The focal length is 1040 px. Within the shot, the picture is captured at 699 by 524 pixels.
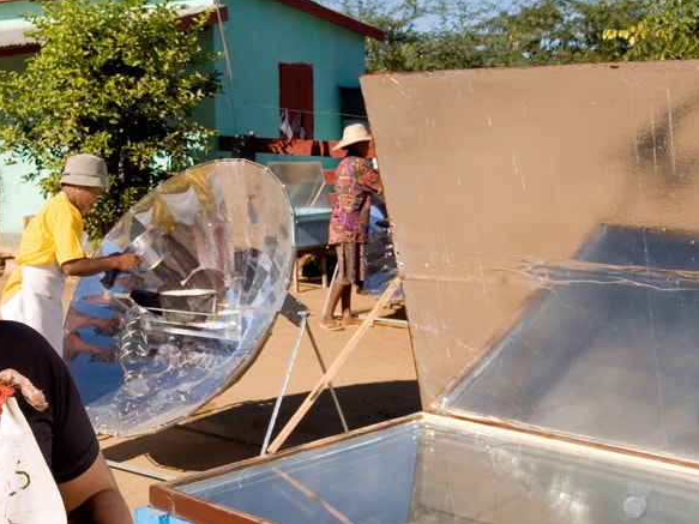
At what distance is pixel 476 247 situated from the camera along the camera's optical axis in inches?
148

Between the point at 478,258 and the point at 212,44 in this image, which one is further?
the point at 212,44

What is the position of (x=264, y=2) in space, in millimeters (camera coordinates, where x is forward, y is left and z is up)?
(13570, 1107, 3312)

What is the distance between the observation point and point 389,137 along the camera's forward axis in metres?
3.79

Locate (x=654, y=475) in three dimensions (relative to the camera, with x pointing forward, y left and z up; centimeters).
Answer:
(335, -97, -68)

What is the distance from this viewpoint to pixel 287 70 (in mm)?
14242

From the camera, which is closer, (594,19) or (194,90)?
(194,90)

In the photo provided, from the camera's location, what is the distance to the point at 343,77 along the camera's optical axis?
1625 cm

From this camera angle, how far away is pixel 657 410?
11.3ft

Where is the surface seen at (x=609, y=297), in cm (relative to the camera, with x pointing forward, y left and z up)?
(352, -86, -12)

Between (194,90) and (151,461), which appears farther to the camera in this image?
(194,90)

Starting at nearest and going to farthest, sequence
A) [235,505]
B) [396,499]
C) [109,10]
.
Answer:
[235,505] < [396,499] < [109,10]

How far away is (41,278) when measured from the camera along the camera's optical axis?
514 cm

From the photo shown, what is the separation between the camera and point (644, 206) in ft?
10.9

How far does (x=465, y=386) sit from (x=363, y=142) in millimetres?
5712

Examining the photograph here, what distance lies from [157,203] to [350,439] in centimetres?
249

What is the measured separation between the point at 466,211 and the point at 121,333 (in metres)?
2.54

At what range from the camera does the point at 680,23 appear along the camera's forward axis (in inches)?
407

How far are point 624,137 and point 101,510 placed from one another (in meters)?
2.17

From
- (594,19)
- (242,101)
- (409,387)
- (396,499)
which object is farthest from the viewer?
(594,19)

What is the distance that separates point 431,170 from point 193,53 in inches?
336

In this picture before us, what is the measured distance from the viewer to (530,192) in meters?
3.58

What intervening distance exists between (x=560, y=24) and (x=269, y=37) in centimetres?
762
